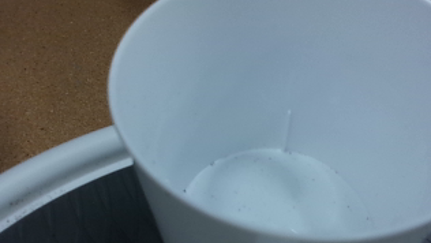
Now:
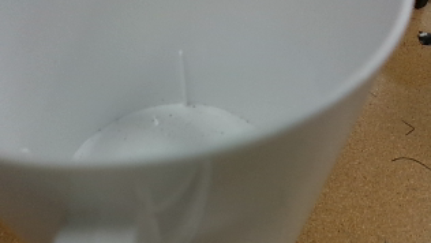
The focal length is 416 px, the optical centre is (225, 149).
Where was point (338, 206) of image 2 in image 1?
out of view
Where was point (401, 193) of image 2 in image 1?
out of view
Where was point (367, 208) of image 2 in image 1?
out of view
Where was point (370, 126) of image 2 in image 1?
out of view
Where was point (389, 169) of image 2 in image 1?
out of view
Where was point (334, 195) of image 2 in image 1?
out of view
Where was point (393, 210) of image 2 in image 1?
out of view
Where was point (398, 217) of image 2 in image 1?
out of view
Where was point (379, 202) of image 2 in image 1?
out of view
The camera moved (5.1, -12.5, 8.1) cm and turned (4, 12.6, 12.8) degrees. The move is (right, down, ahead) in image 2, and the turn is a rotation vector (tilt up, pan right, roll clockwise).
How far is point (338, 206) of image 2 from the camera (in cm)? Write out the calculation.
Same point in image 1: out of view, so can't triangulate
Depth: about 41.1 cm
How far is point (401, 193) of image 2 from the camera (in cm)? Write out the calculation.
Same point in image 1: out of view, so can't triangulate
Depth: about 42.2 cm
